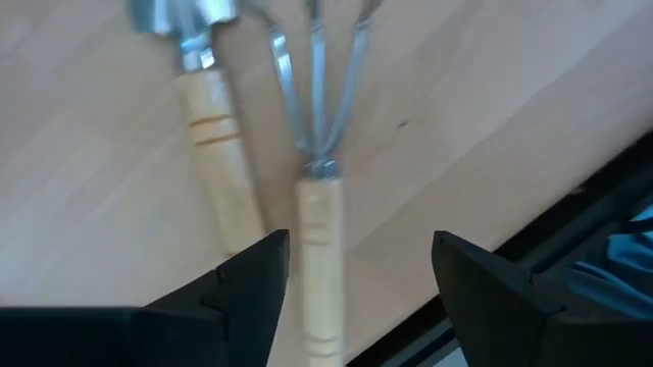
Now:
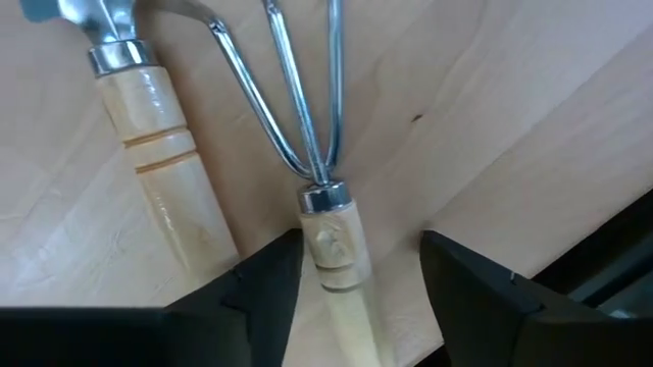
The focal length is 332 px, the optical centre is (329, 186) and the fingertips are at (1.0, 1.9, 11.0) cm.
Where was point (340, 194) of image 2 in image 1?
[332, 169]
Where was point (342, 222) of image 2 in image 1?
[329, 191]
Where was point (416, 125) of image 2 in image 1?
[402, 130]
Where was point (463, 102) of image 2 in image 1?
[437, 114]
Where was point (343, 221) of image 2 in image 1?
[330, 190]
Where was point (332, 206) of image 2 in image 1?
[324, 177]
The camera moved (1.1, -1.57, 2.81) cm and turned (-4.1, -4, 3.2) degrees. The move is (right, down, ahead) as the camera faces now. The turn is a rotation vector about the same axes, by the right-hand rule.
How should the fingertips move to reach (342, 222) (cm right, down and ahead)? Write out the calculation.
In image 1: (329, 191)
Lens distortion: small
With the camera's turn undone = (329, 191) rotated by (4.1, 4, -3.2) degrees = (352, 167)
Shift in y = 167 − 222 = -55 px
Pixels from centre = 167 − 186 = -19 px
Depth = (focal length × move down − pixels from centre × move ahead) ÷ shift = (332 × (-1.57) − (-19) × 2.81) ÷ (-55) = (-521.24 − (-53.39)) ÷ (-55) = -467.85 ÷ (-55) = 8.5 cm
Right of the camera = (x − centre x) × depth ÷ focal length = (342 − 329) × 8.5 ÷ 332 = 0.3 cm
Down from the camera = (y − centre y) × depth ÷ focal length = (222 − 186) × 8.5 ÷ 332 = 0.9 cm
Offset = (right, down, depth) − fingertips = (0.3, 0.9, 8.5) − (1.0, 1.9, 11.0) = (-0.7, -1.0, -2.5) cm
Between the fingers? maybe
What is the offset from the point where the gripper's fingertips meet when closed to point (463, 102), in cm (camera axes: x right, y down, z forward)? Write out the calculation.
In image 1: (437, 114)
Lens distortion: small
With the camera's turn undone = (437, 114) rotated by (4.1, 4, -3.2) degrees = (461, 80)
Shift in y = 80 − 102 = -22 px
Pixels from centre = 80 − 186 = -106 px
Depth = (focal length × move down − pixels from centre × move ahead) ÷ shift = (332 × (-1.57) − (-106) × 2.81) ÷ (-22) = (-521.24 − (-297.86)) ÷ (-22) = -223.38 ÷ (-22) = 10.2 cm
Right of the camera = (x − centre x) × depth ÷ focal length = (463 − 329) × 10.2 ÷ 332 = 4.1 cm
Down from the camera = (y − centre y) × depth ÷ focal length = (102 − 186) × 10.2 ÷ 332 = -2.6 cm
Offset = (right, down, depth) − fingertips = (4.1, -2.6, 10.2) − (1.0, 1.9, 11.0) = (3.1, -4.5, -0.8) cm
Between the fingers? no
